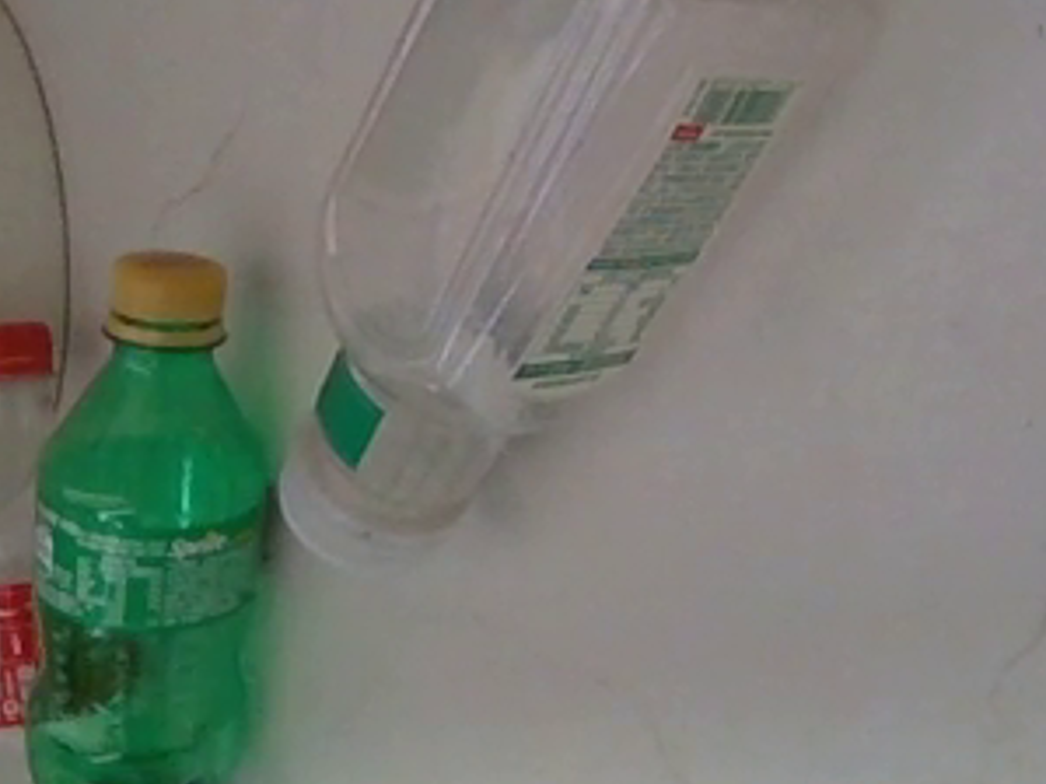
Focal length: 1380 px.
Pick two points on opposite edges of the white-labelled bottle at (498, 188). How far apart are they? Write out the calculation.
Actual size ≈ 6.4 cm
Endpoints: (375, 98), (660, 306)
Size in pixels = √((660 - 375)² + (306 - 98)²) = 353 px
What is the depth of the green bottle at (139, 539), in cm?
37.1
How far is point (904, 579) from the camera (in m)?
0.242
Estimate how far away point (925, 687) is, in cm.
24.0
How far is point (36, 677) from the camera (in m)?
0.393
